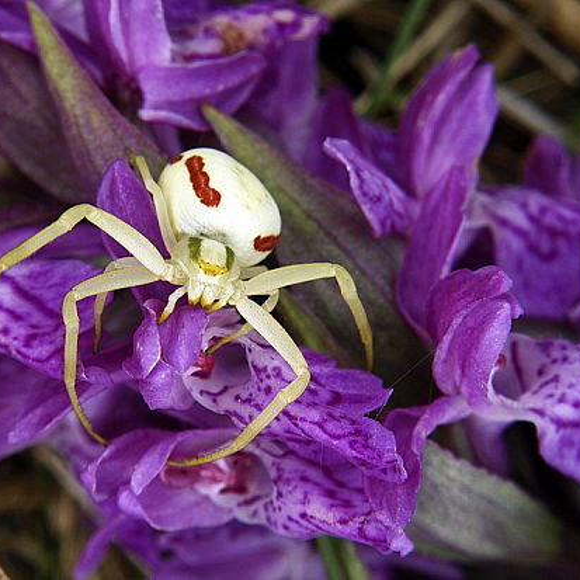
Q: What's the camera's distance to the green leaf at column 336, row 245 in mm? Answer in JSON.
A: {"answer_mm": 102}
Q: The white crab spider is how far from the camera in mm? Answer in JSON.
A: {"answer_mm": 96}
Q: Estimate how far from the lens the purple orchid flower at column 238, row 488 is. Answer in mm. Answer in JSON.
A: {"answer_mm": 102}
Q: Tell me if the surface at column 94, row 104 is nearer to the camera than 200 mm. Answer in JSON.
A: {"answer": true}
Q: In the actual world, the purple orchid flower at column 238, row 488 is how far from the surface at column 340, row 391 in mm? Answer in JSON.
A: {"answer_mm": 13}
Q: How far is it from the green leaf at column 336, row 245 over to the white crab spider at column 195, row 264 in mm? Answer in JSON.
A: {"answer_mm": 11}
